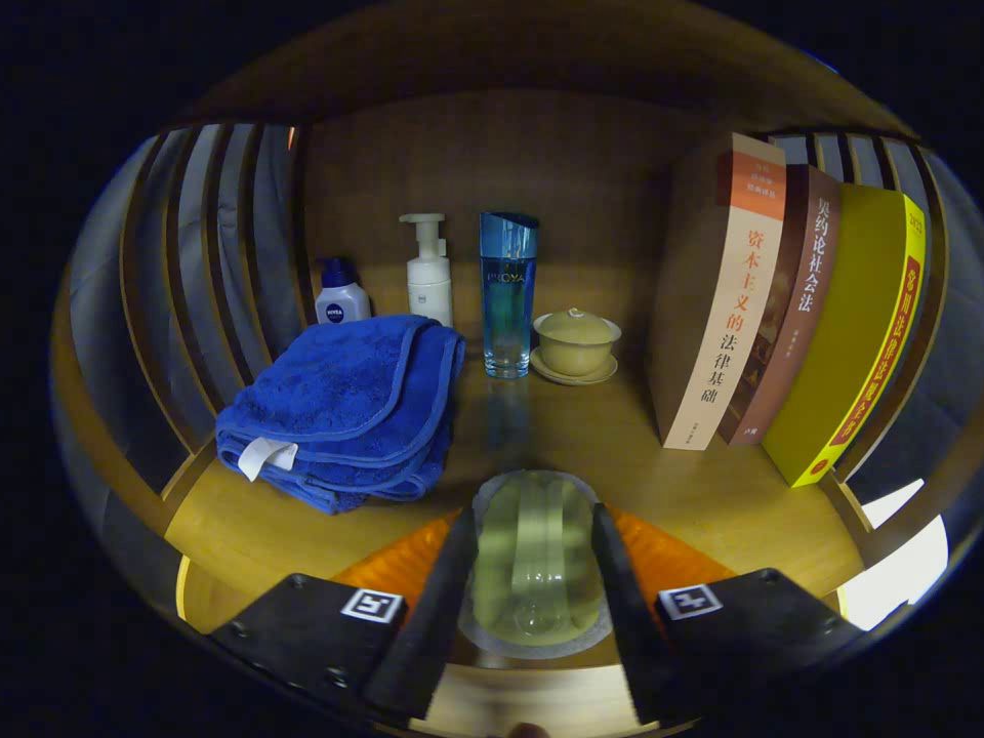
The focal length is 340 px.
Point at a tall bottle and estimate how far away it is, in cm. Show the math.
Location: (508, 293)
Edges: (483, 296), (533, 296)
Apparent span = 533 - 483 = 50 px
Physical span: about 5.1 cm
Distance = focal length * physical span / apparent span = 340 * 5.1 / 50 = 34.7 cm
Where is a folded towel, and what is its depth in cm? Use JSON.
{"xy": [345, 410], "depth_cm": 20.4}
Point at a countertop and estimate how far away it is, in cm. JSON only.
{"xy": [603, 440], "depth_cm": 29.2}
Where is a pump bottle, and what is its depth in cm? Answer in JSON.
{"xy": [428, 271], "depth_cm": 33.1}
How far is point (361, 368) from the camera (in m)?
0.22
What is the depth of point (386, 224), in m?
0.34
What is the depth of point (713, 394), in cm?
24.6
